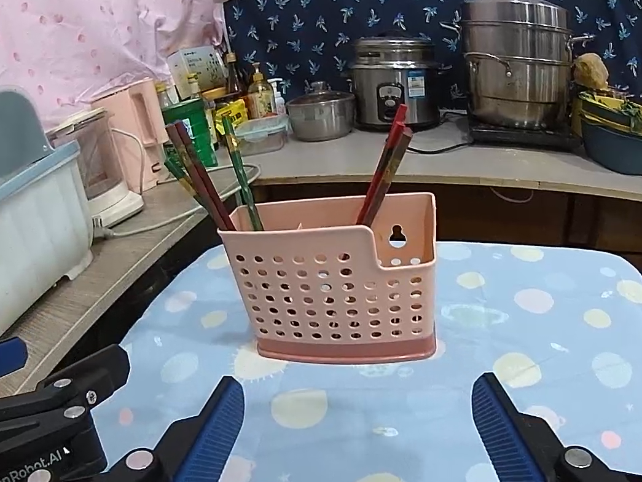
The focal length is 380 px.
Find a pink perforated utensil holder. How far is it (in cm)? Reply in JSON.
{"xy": [330, 289], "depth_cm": 32.6}
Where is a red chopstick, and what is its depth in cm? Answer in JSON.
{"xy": [387, 150], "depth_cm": 27.0}
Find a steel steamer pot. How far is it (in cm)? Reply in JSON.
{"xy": [517, 40], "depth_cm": 65.6}
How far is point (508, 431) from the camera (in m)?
0.09
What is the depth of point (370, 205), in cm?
28.8
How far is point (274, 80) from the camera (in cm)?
113.7
